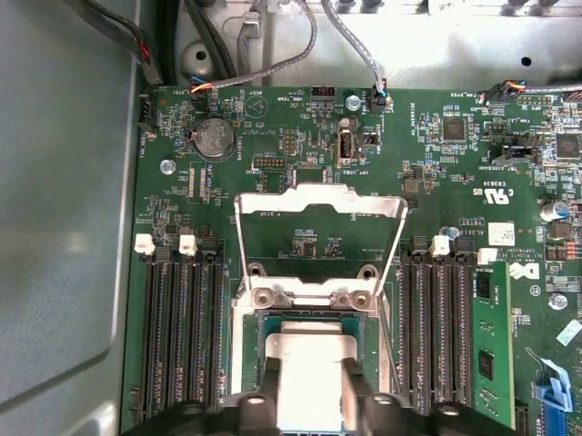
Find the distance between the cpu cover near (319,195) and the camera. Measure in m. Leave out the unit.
0.124

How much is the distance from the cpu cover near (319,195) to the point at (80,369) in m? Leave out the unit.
0.119

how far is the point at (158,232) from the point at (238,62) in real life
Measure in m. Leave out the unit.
0.107

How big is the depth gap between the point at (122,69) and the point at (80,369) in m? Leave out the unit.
0.029

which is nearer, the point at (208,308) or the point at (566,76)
point at (208,308)

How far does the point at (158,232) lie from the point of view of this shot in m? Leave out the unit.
0.181

